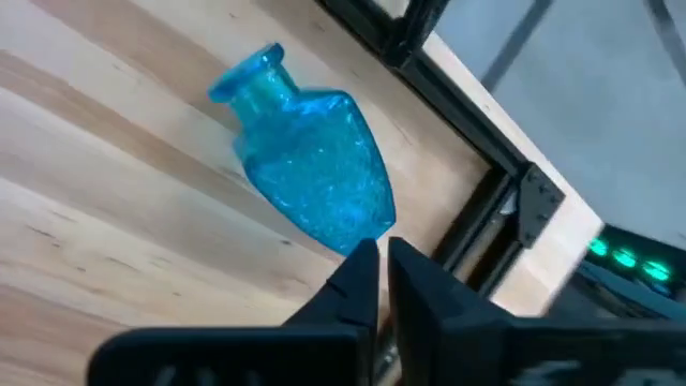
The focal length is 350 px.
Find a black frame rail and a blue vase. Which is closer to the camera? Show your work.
Black frame rail: pixel (391, 36), depth: about 22.2 cm
Blue vase: pixel (306, 149), depth: about 17.6 cm
Depths: 17.6 < 22.2
Answer: blue vase
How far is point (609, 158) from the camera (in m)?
1.71
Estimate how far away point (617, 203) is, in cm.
184.0
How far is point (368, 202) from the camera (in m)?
0.19
